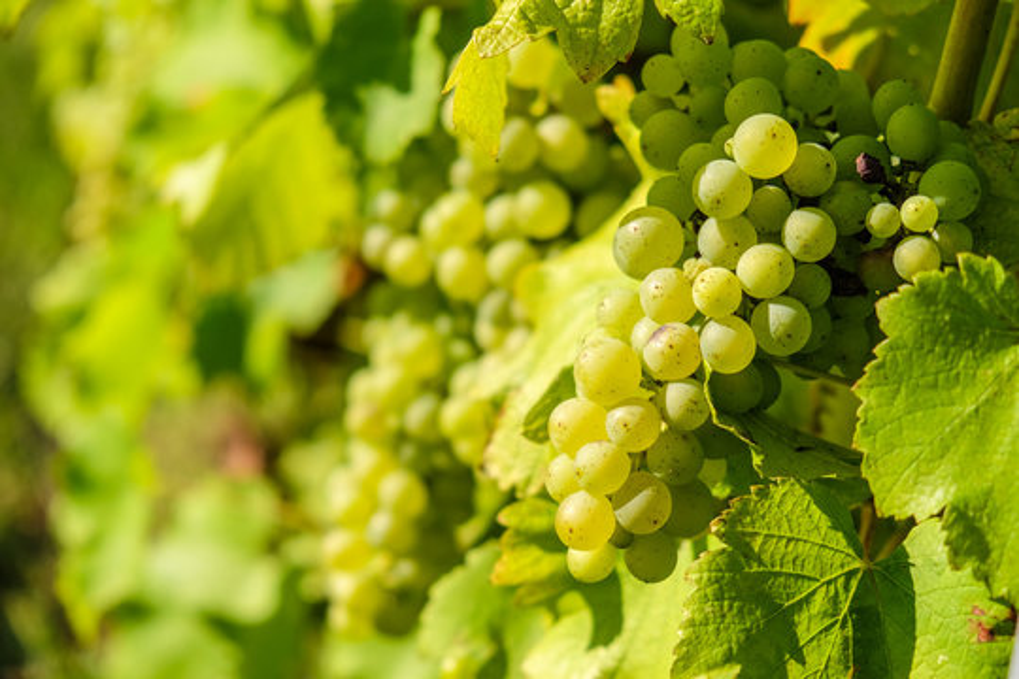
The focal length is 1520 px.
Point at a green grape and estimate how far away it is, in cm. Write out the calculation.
Pixel: (648, 242)
Edge pixels: (618, 264), (676, 219)
Apparent size = √((676 - 618)² + (264 - 219)²) = 73 px
Physical size ≈ 1.7 cm
Distance from the camera = focal length · physical size / apparent size = 1520 · 1.7 / 73 = 35.4 cm
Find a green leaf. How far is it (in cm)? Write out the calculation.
Pixel: (276, 197)
Edge pixels: (210, 283), (327, 125)
Apparent size = √((327 - 210)² + (283 - 125)²) = 197 px
Physical size ≈ 7.8 cm
Distance from the camera = focal length · physical size / apparent size = 1520 · 7.8 / 197 = 60.2 cm
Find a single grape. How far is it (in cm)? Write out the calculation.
Pixel: (765, 146)
Edge pixels: (746, 172), (782, 119)
Apparent size = √((782 - 746)² + (172 - 119)²) = 64 px
Physical size ≈ 1.4 cm
Distance from the camera = focal length · physical size / apparent size = 1520 · 1.4 / 64 = 33.2 cm
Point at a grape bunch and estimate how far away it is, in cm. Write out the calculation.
Pixel: (742, 274)
Edge pixels: (568, 568), (859, 78)
Apparent size = √((859 - 568)² + (568 - 78)²) = 570 px
Physical size ≈ 12.8 cm
Distance from the camera = focal length · physical size / apparent size = 1520 · 12.8 / 570 = 34.1 cm
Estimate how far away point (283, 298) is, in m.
0.748
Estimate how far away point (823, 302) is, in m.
0.337
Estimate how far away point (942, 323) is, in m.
0.321
